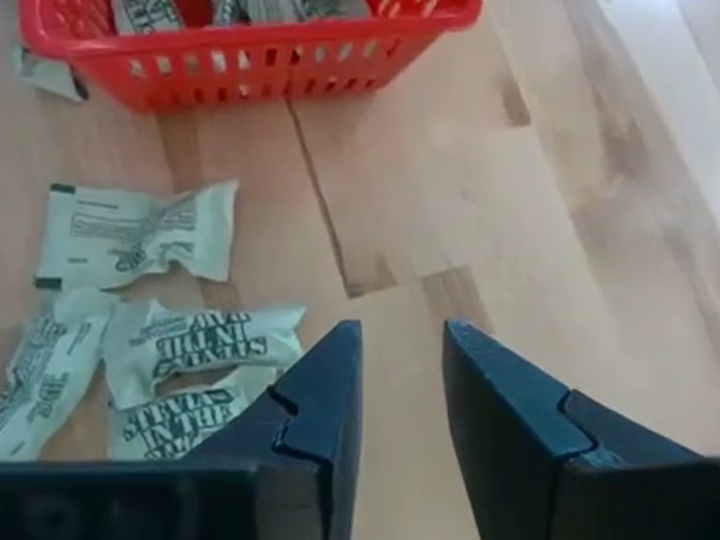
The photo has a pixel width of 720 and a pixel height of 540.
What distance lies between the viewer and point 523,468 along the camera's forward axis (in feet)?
0.233

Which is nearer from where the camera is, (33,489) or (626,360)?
(33,489)

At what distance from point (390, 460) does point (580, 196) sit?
115 mm

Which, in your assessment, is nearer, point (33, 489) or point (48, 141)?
point (33, 489)

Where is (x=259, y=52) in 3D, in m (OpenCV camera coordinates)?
(-0.026, -0.056, 0.141)

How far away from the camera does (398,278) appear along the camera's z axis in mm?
184

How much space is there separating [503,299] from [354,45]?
95mm

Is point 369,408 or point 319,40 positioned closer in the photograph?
point 319,40

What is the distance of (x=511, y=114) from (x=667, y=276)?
3.23 inches

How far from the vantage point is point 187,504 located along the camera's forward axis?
0.114 ft

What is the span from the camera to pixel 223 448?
61 millimetres

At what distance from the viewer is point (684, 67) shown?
0.739 ft

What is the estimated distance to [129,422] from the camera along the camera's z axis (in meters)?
0.152

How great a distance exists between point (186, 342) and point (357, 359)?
0.278 ft

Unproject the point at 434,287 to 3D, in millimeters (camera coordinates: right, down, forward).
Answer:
(25, 6, 186)

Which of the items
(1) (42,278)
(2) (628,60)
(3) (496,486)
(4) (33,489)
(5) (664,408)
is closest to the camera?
(4) (33,489)

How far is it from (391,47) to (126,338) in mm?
111

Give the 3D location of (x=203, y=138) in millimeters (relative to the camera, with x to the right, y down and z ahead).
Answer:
(-52, -43, 183)

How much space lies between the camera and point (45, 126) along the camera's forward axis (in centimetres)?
17.4

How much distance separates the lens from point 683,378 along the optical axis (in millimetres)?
194

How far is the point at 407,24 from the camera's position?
0.142 meters

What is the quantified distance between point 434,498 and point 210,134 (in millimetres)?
135

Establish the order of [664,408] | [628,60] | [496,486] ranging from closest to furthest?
[496,486]
[664,408]
[628,60]
